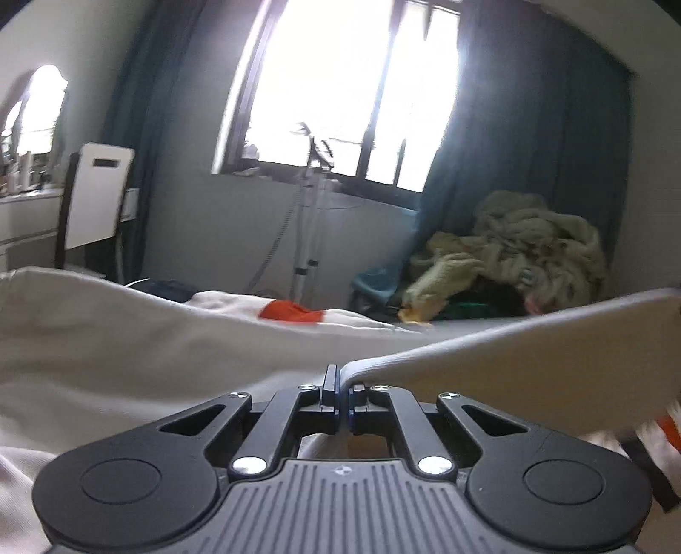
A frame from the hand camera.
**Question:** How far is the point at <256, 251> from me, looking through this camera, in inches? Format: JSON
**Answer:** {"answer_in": 60.0}

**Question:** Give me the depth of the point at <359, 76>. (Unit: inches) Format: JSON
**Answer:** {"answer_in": 57.7}

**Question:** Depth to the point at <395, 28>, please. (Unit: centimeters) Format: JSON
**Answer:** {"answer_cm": 134.9}

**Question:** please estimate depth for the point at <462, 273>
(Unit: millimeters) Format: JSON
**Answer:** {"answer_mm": 1215}

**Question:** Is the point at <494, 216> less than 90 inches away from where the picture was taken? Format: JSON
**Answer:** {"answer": true}

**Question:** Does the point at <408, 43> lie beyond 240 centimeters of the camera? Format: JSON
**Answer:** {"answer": false}

